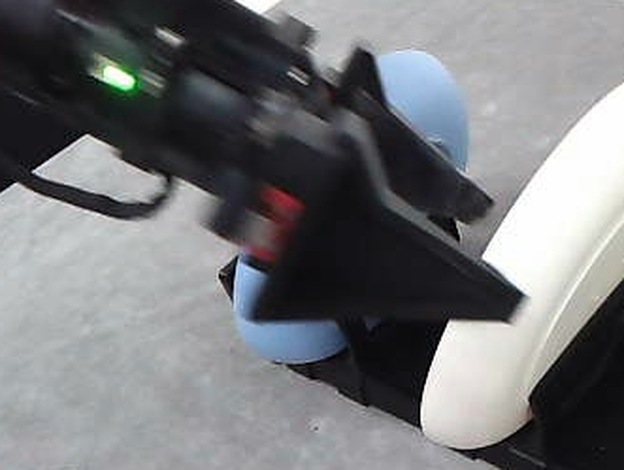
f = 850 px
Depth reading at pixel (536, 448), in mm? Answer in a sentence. Pixel (536, 448) sits 418mm from the camera.
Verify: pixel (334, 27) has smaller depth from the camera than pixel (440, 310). no
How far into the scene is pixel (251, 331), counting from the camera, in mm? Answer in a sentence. Pixel (251, 331) is at a depth of 460mm.
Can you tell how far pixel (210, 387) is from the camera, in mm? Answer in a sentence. From the lens, pixel (210, 387) is about 581mm away.
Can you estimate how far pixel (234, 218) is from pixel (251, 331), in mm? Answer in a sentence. The straight-line distance between pixel (251, 331) and pixel (234, 218) is 211mm.
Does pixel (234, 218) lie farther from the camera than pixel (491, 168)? no
